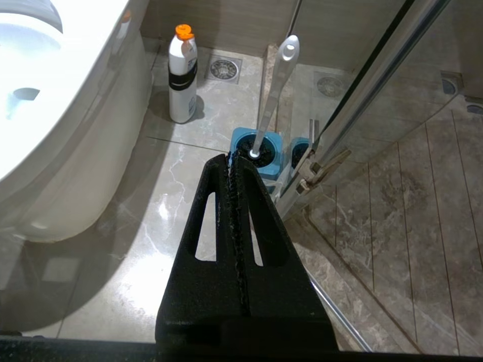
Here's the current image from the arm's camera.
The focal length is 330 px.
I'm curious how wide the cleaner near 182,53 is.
62 millimetres or so.
